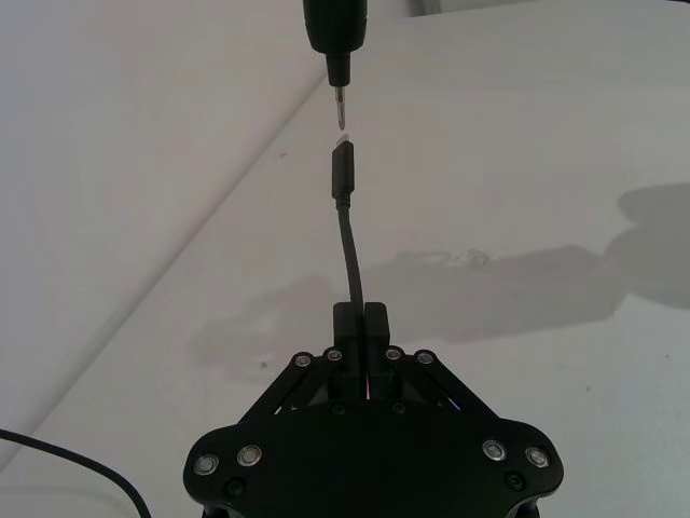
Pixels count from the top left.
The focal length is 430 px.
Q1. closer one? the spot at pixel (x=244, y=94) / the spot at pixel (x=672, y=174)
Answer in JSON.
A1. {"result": "spot at pixel (x=672, y=174)"}

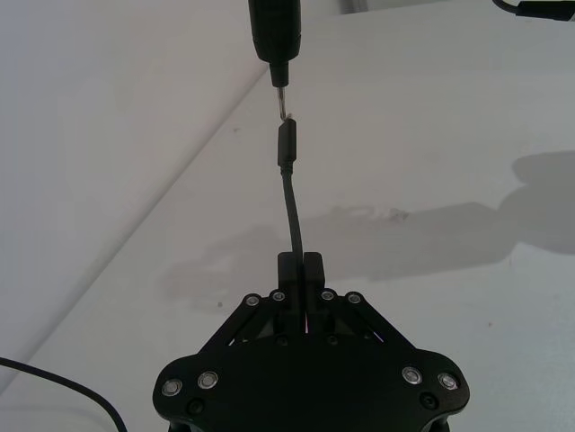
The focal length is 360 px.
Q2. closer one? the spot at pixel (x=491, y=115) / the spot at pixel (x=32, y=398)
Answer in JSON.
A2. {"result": "spot at pixel (x=32, y=398)"}

